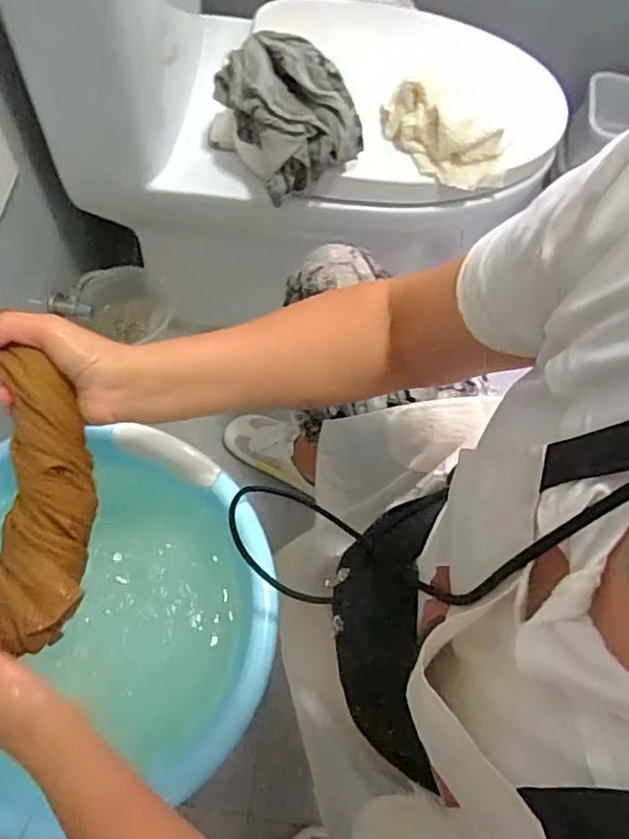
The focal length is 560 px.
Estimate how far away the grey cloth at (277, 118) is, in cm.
74.6
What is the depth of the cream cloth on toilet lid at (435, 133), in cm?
72.9
